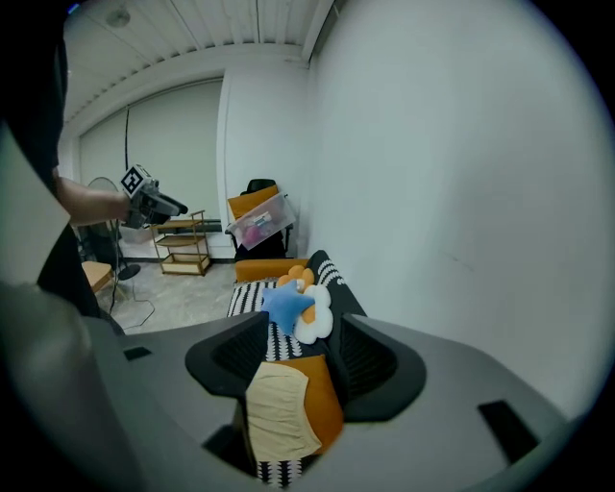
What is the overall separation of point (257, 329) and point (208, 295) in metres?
1.718

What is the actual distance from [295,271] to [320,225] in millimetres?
434

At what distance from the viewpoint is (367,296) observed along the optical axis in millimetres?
564

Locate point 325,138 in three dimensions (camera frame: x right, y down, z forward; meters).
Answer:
(0.150, -0.856, 1.028)

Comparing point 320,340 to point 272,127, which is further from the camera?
point 272,127

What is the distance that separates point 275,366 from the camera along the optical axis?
1.498 feet

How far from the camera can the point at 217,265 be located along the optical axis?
1874mm

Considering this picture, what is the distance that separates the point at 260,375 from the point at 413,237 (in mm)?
690

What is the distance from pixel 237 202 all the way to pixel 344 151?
3.871 ft

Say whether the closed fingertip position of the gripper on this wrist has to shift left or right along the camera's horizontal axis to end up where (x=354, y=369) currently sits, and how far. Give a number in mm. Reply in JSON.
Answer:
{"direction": "right", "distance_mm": 35}

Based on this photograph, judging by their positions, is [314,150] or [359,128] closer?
[359,128]

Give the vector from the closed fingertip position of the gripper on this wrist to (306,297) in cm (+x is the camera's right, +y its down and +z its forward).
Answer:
(0.2, 25.5, 69.3)

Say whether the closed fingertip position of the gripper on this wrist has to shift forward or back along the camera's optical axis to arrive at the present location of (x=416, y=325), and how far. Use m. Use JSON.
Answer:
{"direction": "forward", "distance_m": 0.213}

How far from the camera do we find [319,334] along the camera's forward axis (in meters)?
0.650

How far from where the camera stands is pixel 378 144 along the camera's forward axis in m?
0.469

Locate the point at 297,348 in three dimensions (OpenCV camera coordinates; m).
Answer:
(-0.048, 0.530, 0.639)

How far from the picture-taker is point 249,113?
1.313 m

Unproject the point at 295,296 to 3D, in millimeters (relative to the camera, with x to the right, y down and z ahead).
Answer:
(-65, 302, 796)

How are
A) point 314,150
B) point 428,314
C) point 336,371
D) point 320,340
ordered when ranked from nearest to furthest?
point 428,314
point 336,371
point 320,340
point 314,150

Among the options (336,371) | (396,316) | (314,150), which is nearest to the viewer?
(396,316)

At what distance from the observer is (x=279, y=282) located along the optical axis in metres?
1.056

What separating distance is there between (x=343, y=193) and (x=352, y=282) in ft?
1.619

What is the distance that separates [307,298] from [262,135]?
1792 millimetres

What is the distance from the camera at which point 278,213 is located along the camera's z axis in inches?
52.83

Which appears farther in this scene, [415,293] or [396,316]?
[396,316]

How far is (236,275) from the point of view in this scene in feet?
3.565

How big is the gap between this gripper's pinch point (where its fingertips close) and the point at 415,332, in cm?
8.0
